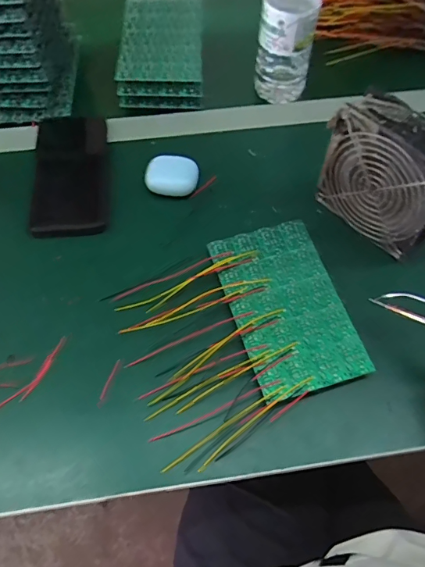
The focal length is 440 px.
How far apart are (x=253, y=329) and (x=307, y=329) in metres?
0.050

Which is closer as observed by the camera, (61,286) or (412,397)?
(412,397)

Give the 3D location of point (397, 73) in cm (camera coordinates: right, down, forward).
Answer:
(28.9, -32.5, 71.2)

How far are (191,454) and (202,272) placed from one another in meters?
0.174

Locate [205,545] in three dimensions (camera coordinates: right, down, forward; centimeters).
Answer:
(-0.7, 27.6, 44.6)

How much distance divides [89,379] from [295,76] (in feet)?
1.530

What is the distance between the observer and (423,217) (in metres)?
0.401

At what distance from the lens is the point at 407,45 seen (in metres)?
0.653

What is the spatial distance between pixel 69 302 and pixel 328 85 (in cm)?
61.1

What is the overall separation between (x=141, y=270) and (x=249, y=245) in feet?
0.370

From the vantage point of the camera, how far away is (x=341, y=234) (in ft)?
1.561

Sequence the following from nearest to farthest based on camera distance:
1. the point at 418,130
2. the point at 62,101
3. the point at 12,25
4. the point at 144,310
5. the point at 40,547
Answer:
the point at 418,130 → the point at 144,310 → the point at 12,25 → the point at 62,101 → the point at 40,547

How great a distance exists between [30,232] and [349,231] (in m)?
0.338

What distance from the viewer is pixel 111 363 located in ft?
1.349

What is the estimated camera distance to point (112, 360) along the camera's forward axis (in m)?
0.413

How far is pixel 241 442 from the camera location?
1.200 feet

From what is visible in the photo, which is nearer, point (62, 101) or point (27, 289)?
point (27, 289)

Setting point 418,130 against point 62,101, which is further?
point 62,101

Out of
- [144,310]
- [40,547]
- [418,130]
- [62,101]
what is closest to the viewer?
[418,130]

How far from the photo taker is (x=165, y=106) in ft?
1.894

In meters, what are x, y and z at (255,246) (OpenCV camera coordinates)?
(0.044, -0.037, 0.452)

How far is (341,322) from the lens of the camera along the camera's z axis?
1.342ft

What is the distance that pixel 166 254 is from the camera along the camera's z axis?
1.486 feet
